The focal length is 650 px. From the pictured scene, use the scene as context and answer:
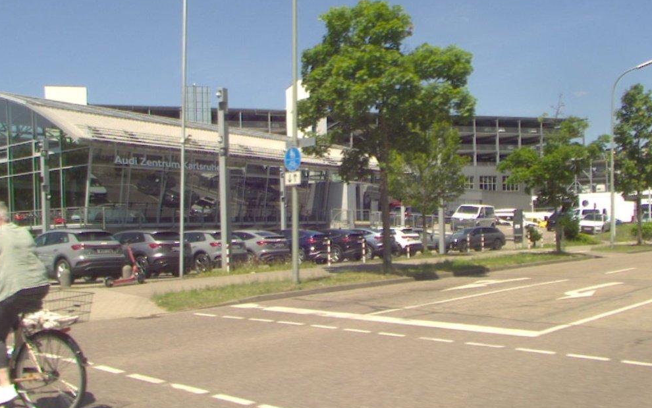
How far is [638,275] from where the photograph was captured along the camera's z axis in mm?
20587

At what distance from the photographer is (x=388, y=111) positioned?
55.6 feet

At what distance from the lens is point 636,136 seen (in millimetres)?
37012

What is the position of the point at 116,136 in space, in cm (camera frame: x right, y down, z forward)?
(-1227, -382, 3764)

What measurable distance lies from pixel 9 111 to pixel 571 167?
3381cm

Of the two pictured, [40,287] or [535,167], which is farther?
[535,167]

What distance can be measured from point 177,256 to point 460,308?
1085cm

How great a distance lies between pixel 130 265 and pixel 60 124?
21706 mm

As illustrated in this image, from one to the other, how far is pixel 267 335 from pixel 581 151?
21.4 m

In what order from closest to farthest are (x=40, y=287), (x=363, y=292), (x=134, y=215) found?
(x=40, y=287)
(x=363, y=292)
(x=134, y=215)

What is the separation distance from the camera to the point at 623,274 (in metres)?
20.7

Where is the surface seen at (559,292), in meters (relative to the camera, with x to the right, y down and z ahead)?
(5.46, 2.00, 15.31)

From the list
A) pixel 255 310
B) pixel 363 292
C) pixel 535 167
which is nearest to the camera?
pixel 255 310

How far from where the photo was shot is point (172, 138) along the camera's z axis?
42833 mm

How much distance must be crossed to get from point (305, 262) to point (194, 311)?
10.3 meters

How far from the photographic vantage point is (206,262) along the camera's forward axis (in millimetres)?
22878

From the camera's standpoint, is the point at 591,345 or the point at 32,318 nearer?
the point at 32,318

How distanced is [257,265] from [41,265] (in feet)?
52.7

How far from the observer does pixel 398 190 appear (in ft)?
97.7

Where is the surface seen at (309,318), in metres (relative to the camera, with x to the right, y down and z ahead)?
(-0.30, 1.95, 11.31)

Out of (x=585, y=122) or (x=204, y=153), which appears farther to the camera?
(x=204, y=153)

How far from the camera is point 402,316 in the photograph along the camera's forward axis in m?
11.6

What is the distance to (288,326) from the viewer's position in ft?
34.4
